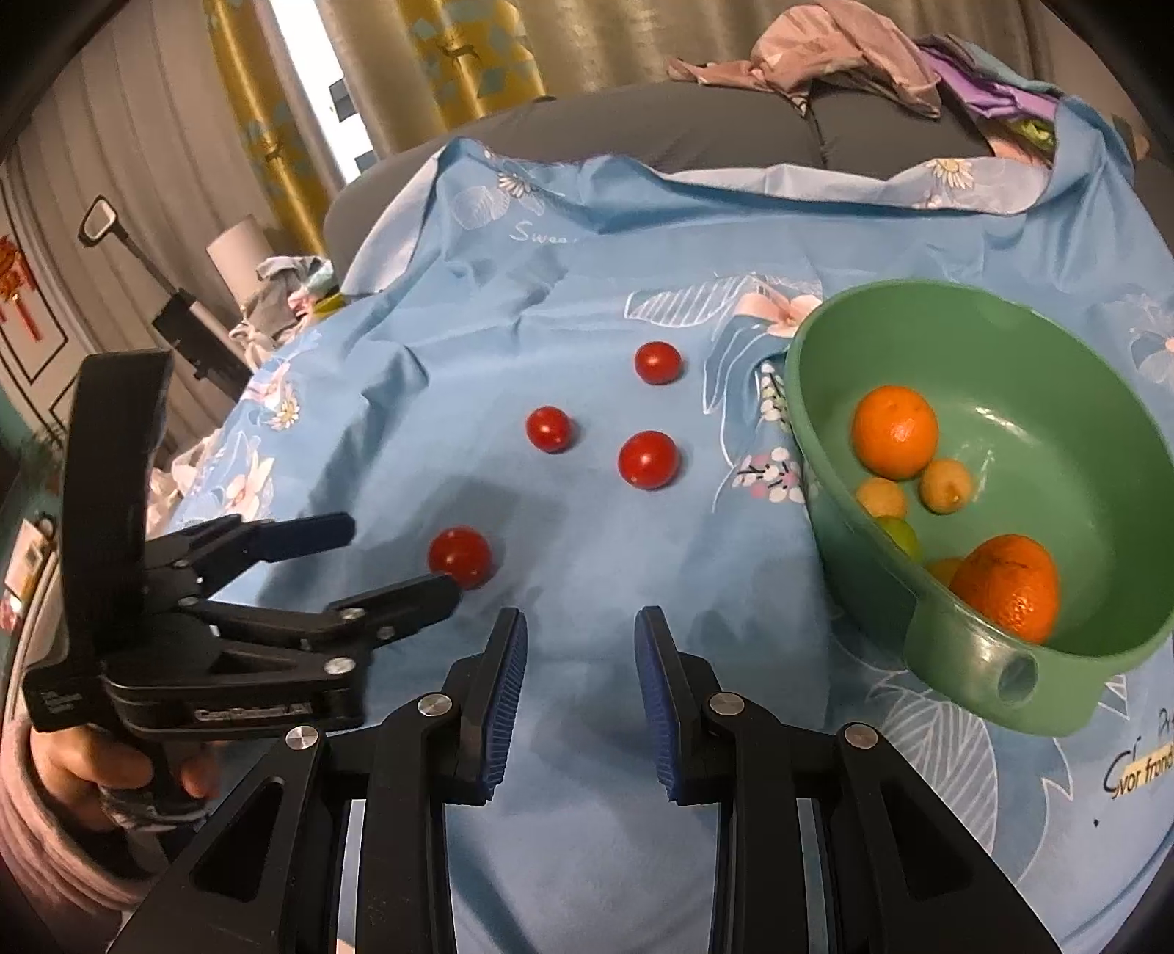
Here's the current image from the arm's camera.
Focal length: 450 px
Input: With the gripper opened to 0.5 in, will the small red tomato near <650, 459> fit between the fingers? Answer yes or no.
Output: No
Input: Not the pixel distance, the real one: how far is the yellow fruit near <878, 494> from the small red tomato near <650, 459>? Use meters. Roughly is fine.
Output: 0.11 m
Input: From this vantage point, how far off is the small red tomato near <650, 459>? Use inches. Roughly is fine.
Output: 8 in
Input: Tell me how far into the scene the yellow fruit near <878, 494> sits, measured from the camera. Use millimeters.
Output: 163 mm
